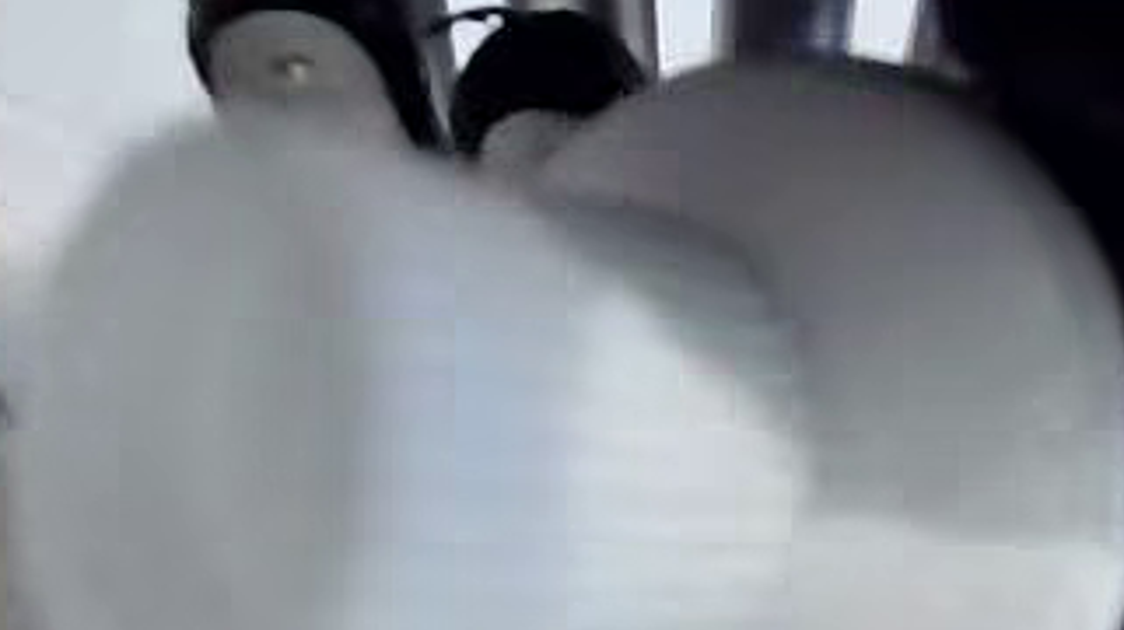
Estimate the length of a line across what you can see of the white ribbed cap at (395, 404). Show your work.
Actual span: about 5.0 cm
Opposite edges: (15, 464), (786, 343)
Span in pixels = sqrt((786 - 15)^2 + (464 - 343)^2) = 780 px
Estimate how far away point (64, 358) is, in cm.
6.4
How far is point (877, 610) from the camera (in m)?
0.076
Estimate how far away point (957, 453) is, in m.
0.072
